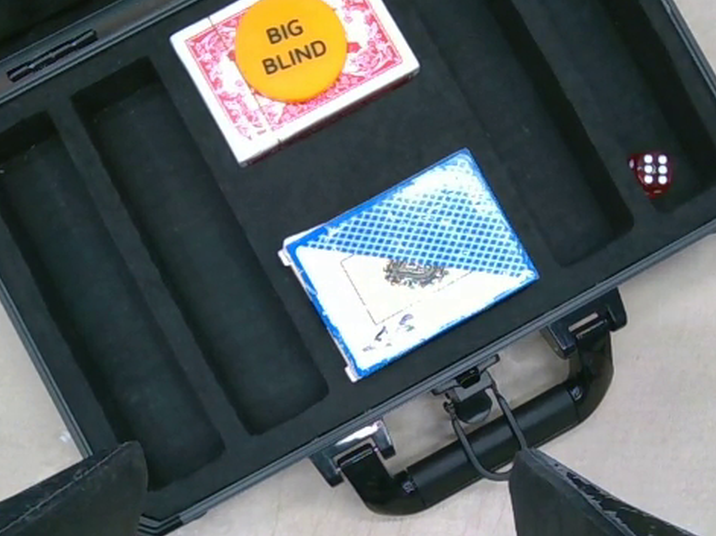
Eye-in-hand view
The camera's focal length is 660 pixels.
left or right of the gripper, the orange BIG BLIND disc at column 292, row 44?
left
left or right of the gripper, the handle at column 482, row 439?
right
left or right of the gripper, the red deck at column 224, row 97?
left
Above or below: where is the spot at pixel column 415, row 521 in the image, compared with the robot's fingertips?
below
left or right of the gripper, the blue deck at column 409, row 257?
right
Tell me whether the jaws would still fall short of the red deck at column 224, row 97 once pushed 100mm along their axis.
yes
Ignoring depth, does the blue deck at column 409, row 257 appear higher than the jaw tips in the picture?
yes
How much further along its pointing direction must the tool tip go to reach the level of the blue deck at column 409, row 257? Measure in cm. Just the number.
13.7
